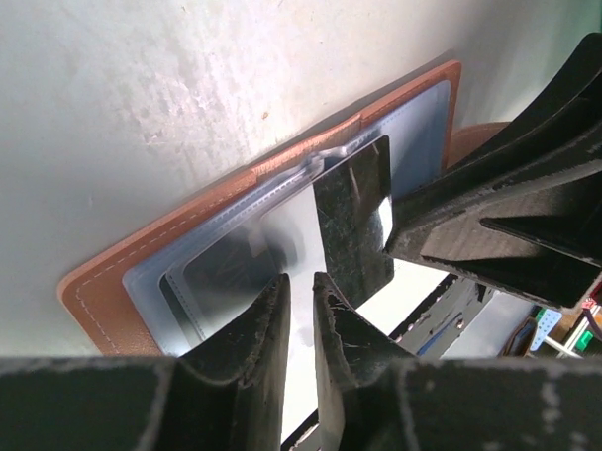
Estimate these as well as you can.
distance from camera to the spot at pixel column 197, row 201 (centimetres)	11
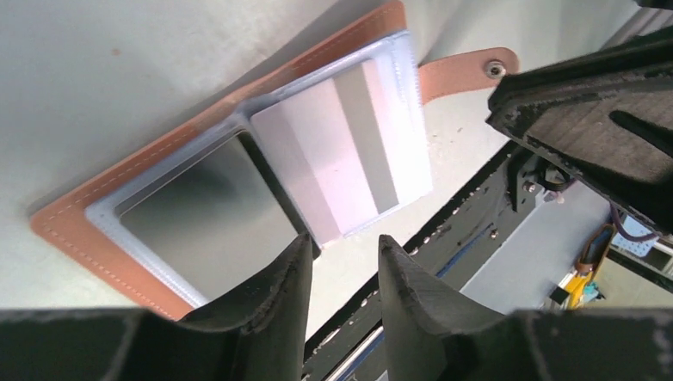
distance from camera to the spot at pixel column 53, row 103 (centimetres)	11
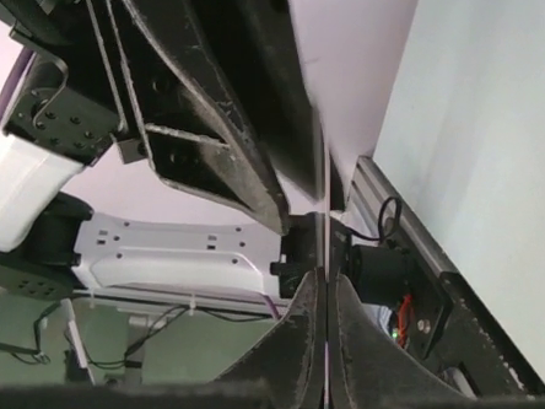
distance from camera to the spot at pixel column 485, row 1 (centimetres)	51
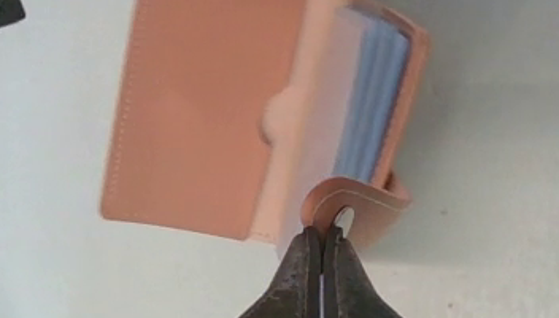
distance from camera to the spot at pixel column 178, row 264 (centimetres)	34
